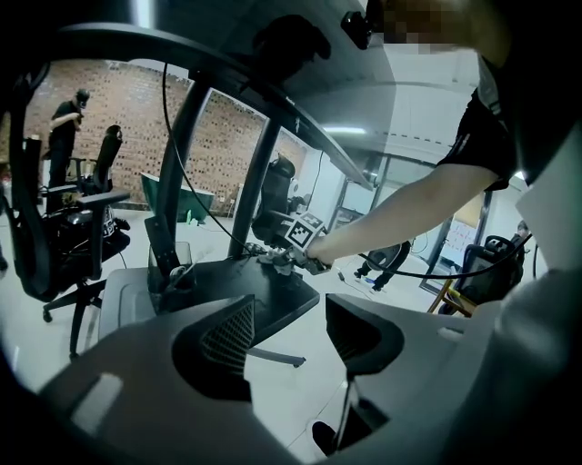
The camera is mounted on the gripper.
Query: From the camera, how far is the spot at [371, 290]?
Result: 1.70 metres
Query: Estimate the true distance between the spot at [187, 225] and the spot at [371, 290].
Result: 2.94 metres
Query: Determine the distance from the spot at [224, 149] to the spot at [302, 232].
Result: 2.97 metres
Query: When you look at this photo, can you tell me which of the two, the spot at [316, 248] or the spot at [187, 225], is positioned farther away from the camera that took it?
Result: The spot at [187, 225]
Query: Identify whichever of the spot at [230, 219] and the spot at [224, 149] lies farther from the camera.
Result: The spot at [230, 219]
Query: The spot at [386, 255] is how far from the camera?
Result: 1.45 metres
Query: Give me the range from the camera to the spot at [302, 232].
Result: 0.34 metres
